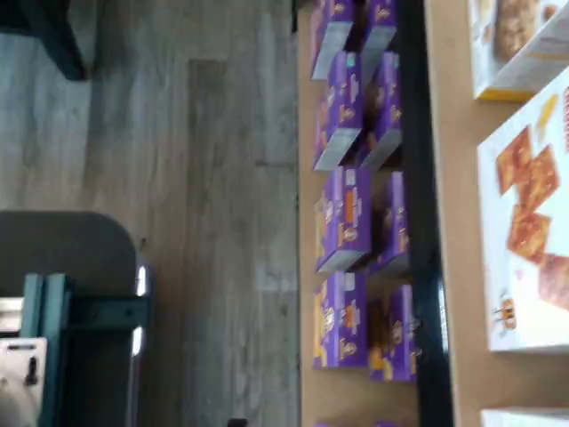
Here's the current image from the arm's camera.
1. Estimate the extra distance from the camera to the spot at x=150, y=171 compared with the spot at x=484, y=199.
(a) 28.9 inches
(b) 58.2 inches
(a)
2. Along the viewing direction, how far away is the spot at x=538, y=388?
(a) 6.0 inches
(b) 2.7 inches
(c) 13.2 inches
(d) 1.3 inches
(c)
3. Can you tell me which is farther away, the spot at x=311, y=380 or the spot at x=491, y=213?
(a) the spot at x=491, y=213
(b) the spot at x=311, y=380
(b)
4. Estimate depth: the spot at x=290, y=353.
(a) 88.5 inches
(b) 40.5 inches
(c) 18.5 inches
(d) 193.6 inches
(b)
5. How far do you reckon the spot at x=100, y=110 is from the spot at x=150, y=171?
(a) 1.7 inches
(b) 2.7 inches
(c) 4.2 inches
(d) 6.6 inches
(d)
6. depth of the spot at x=100, y=110
(a) 64.5 inches
(b) 43.8 inches
(b)
7. In three-dimensional space, how far apart are the spot at x=538, y=388 and the spot at x=290, y=353?
(a) 10.7 inches
(b) 46.6 inches
(c) 17.5 inches
(d) 28.6 inches
(d)
